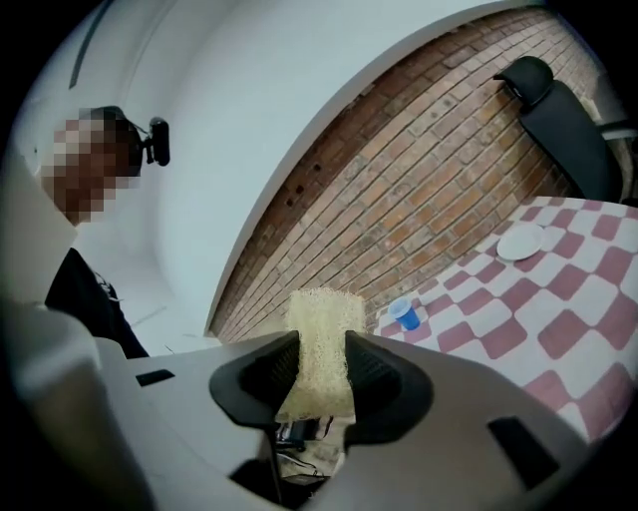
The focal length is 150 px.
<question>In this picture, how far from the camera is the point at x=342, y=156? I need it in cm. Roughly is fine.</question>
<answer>Approx. 52 centimeters</answer>
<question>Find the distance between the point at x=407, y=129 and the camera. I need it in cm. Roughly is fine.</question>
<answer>Approx. 40 centimeters</answer>
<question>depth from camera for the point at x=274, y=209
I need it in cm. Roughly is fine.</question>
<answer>Approx. 72 centimeters</answer>
